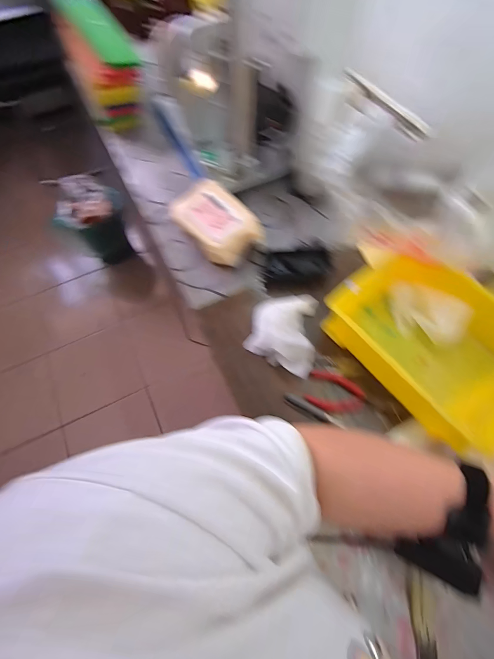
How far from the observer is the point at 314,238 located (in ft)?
1.793

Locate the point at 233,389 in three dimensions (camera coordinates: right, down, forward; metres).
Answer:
(-0.020, 0.088, 0.463)

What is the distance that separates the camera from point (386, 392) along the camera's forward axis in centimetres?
41.7

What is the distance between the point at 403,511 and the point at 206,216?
486 mm

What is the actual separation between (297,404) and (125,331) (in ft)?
3.174

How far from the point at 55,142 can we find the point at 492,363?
2.129 meters

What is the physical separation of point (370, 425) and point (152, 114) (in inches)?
29.60

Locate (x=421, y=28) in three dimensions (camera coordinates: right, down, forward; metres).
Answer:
(0.318, -0.549, 0.576)

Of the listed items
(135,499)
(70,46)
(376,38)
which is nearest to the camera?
(135,499)

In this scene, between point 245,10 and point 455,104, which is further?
point 455,104

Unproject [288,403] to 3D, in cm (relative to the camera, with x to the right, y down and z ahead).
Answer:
(5.8, 10.4, 44.1)

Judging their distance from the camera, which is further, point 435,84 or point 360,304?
point 435,84

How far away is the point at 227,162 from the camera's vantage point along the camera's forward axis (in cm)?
60.8

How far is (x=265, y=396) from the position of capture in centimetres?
45.5

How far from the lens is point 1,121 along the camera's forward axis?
1.533 meters

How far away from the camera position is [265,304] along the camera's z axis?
0.472 meters

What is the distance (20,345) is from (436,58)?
184.1 cm

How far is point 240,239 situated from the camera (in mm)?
503

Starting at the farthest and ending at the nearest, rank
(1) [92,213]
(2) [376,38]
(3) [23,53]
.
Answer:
1. (3) [23,53]
2. (1) [92,213]
3. (2) [376,38]

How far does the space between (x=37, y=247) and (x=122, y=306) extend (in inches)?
23.95

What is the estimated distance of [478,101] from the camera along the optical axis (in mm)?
567

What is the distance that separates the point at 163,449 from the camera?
0.638 feet

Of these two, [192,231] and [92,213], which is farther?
[92,213]
